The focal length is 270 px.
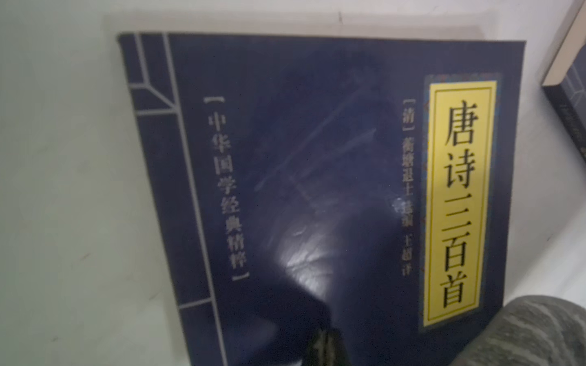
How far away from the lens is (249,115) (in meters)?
0.077

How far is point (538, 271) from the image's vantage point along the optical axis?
0.147m

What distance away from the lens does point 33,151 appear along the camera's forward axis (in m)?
0.073

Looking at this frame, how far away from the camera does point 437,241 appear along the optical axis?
0.342 ft

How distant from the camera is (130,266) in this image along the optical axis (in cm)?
8.5

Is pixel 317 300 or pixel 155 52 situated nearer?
pixel 155 52

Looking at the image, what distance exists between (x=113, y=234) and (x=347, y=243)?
0.227 ft

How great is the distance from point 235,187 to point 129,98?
0.108ft

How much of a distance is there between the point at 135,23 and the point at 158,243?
54 mm

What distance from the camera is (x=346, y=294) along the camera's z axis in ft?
0.320

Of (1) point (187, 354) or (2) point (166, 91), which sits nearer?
(2) point (166, 91)

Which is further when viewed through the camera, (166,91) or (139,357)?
(139,357)

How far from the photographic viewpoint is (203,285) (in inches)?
3.31

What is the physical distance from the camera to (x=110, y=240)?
82 mm

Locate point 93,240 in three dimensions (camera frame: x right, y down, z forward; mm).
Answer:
(-52, 14, 80)

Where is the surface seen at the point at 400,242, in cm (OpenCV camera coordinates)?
(4.1, 2.1, 10.0)

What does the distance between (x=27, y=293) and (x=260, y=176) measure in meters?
0.065

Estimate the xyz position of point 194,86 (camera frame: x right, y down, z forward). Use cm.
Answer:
(-2.4, -2.2, 7.2)

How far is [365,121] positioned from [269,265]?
0.053 metres

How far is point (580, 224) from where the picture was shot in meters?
0.152

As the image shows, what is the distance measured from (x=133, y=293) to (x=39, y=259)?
0.023m
